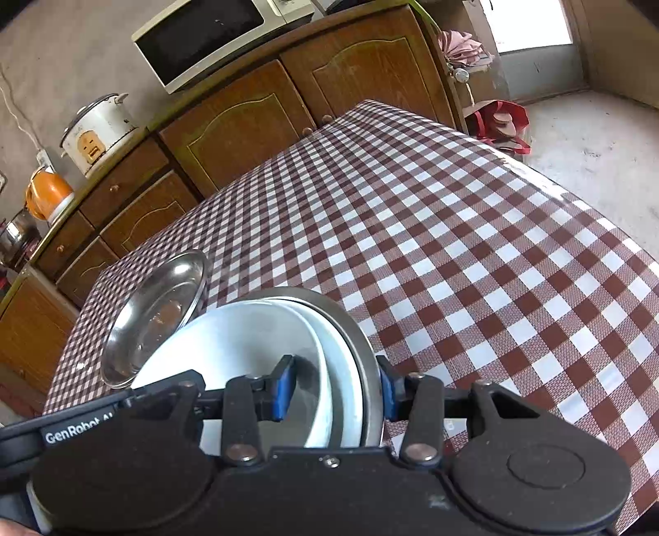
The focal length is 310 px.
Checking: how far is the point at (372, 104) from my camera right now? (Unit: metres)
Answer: 0.575
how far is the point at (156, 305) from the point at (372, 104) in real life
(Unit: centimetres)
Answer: 57.3
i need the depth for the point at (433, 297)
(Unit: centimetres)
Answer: 21.2
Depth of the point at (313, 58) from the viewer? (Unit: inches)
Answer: 23.4
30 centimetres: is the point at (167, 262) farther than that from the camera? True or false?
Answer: true
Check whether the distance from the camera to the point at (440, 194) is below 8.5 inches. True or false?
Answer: false
